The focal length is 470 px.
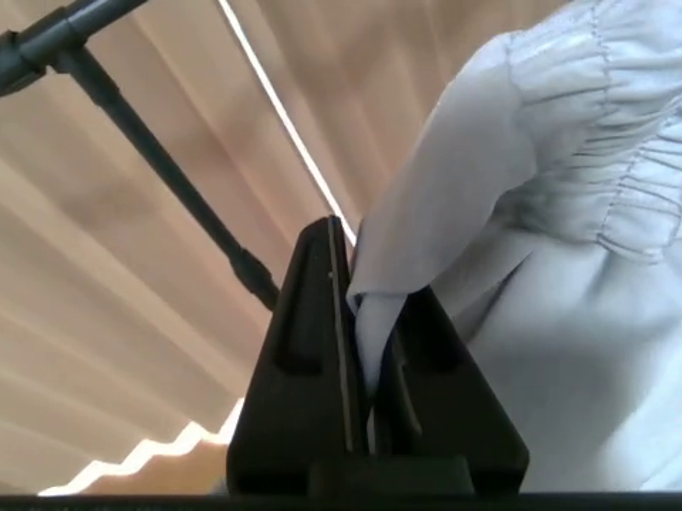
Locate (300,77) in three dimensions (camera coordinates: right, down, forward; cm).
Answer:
(-6.2, -26.3, 67.5)

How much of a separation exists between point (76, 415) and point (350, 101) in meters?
1.055

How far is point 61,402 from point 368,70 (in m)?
1.058

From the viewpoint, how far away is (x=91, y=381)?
105.7 cm

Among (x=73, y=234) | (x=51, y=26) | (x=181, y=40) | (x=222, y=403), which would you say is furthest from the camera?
(x=222, y=403)

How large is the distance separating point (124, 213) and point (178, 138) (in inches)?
6.96

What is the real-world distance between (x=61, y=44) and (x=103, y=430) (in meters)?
1.229

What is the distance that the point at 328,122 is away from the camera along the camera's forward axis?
2.429 feet

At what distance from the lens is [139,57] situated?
2.007 ft

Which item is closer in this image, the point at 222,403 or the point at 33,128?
the point at 33,128

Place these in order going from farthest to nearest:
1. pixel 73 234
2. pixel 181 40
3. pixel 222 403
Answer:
pixel 222 403 → pixel 73 234 → pixel 181 40

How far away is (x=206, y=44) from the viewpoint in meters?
0.608

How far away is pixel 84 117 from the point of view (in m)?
0.634

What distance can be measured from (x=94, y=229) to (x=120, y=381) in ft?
1.556

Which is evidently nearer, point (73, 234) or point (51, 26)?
point (51, 26)

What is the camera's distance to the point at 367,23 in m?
0.654

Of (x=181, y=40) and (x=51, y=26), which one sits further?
(x=181, y=40)

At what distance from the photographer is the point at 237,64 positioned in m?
0.633

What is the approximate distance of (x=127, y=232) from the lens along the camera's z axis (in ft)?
2.600

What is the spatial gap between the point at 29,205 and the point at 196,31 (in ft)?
1.305

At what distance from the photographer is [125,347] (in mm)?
1009

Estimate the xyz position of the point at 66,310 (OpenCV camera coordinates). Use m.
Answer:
(-0.554, 0.110, 0.889)

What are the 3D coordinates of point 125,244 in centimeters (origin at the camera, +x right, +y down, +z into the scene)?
(-39.1, -2.0, 81.0)
